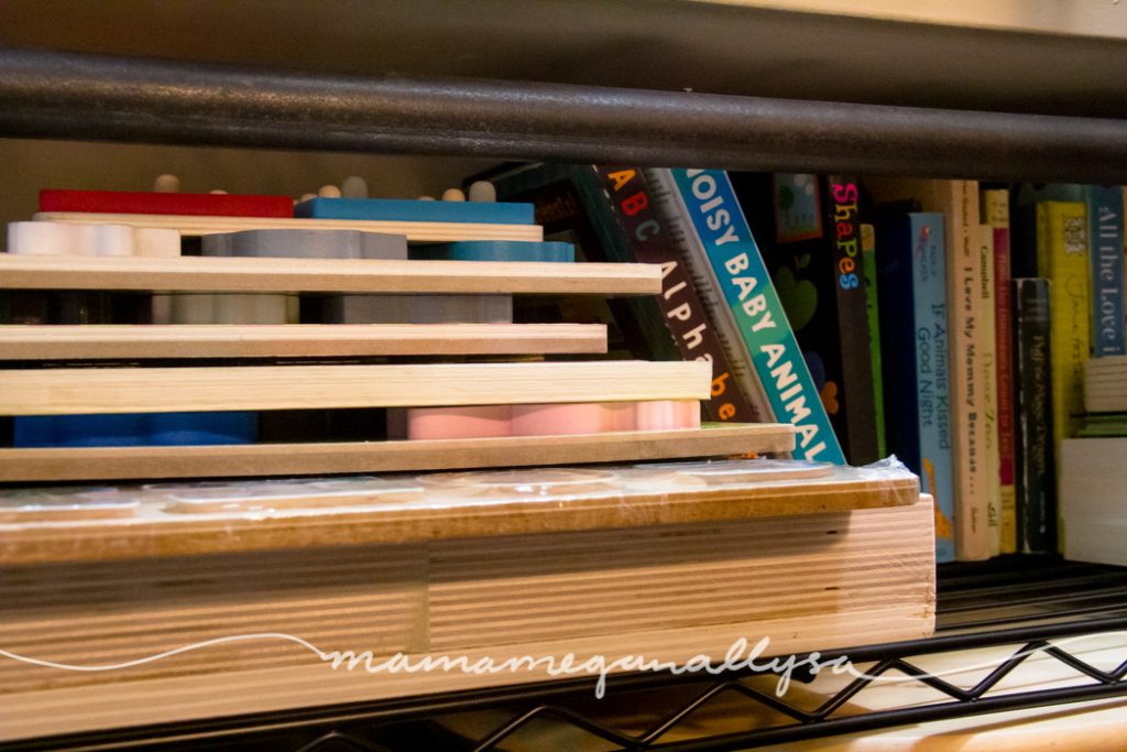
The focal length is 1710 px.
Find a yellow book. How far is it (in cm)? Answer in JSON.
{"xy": [1064, 309], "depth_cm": 91.4}
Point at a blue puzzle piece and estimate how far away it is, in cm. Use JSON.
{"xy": [495, 250], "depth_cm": 69.7}
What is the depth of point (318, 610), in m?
0.601
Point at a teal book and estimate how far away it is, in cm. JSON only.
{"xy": [756, 309], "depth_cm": 80.7}
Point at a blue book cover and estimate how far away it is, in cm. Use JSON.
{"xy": [918, 356], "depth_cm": 87.5}
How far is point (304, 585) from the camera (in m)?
0.600
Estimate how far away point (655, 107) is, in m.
0.711
